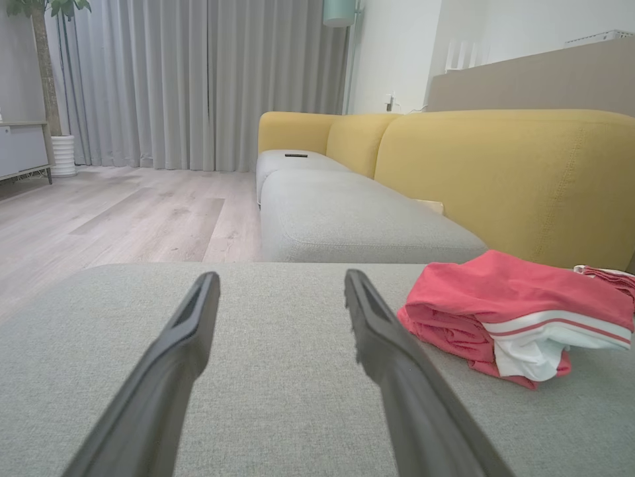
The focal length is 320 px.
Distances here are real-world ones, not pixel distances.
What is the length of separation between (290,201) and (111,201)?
176.5cm

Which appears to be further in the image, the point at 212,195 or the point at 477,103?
the point at 212,195

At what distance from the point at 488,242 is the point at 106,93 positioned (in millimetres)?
4007

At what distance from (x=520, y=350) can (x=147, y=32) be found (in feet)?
13.712

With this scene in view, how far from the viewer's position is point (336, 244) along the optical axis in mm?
776

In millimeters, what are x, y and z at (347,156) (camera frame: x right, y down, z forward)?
(201, -565, 2297)

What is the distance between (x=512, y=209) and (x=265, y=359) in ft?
2.648

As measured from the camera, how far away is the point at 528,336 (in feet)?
1.002

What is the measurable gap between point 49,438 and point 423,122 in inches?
58.98

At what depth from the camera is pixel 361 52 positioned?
320.7 centimetres

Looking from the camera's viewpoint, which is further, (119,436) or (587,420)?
(587,420)

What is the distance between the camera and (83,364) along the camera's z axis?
0.274 meters

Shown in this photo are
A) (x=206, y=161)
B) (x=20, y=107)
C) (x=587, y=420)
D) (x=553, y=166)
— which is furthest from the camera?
(x=206, y=161)

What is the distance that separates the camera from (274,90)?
365.8 cm

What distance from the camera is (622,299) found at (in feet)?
1.080

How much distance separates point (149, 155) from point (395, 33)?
2821 millimetres

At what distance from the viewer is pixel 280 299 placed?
41.1cm

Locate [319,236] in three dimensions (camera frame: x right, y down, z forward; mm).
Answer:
(2, -6, 791)

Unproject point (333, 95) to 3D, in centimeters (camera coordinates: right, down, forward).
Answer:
(16.9, -163.7, 380.6)

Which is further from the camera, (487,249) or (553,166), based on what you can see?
(487,249)

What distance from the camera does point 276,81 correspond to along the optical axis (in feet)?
11.934

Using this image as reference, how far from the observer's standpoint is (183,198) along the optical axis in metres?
2.416

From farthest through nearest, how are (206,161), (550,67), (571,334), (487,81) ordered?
(206,161), (487,81), (550,67), (571,334)
